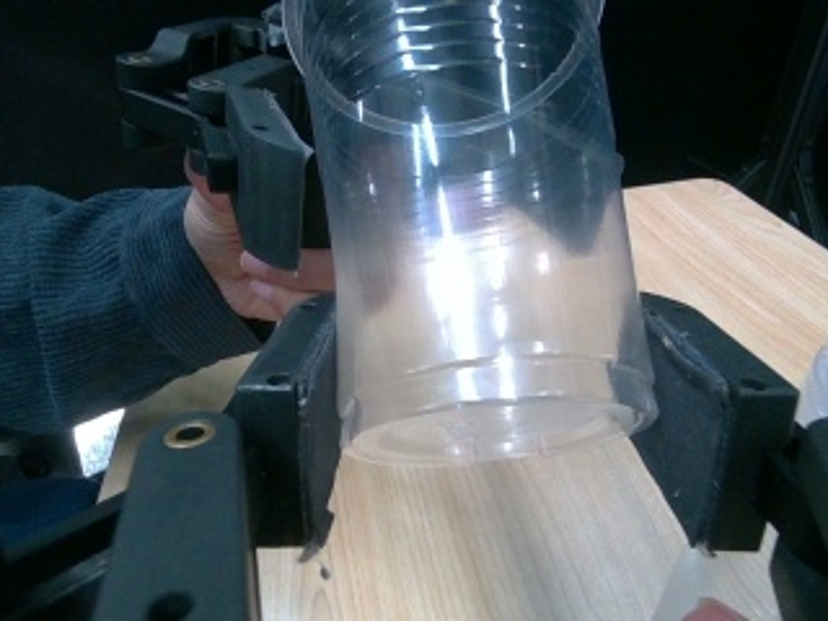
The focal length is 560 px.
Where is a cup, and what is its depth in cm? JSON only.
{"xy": [495, 368], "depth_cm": 7.4}
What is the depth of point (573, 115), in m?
0.082
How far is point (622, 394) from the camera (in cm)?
7.9
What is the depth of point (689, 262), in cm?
50.2
